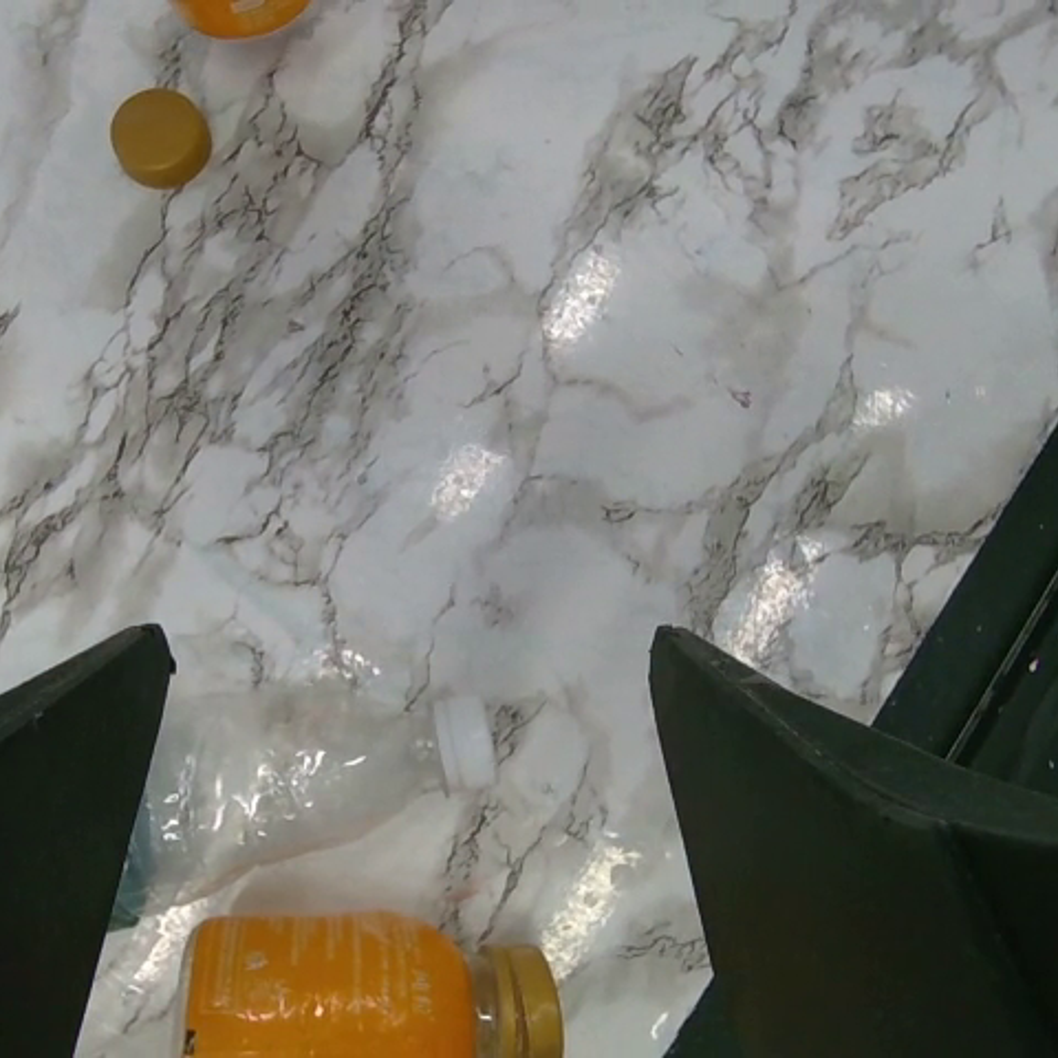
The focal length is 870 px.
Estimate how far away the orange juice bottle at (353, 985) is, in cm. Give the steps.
True span ~ 11.7 cm
Opposite edges: (184, 985), (554, 985)
Apparent span = 554 - 184 = 370 px
Depth = focal length * true span / apparent span = 870 * 11.7 / 370 = 27.5 cm
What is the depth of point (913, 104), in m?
0.363
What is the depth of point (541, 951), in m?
0.292
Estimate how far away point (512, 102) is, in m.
0.367
